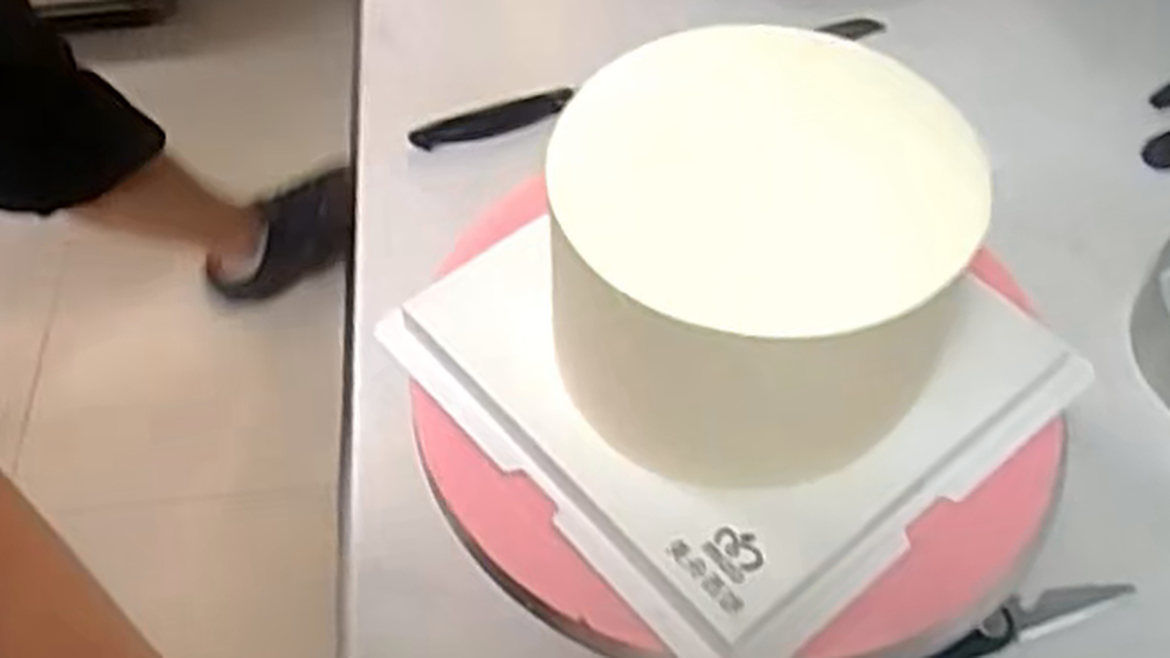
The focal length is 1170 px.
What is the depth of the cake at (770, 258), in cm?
48.4
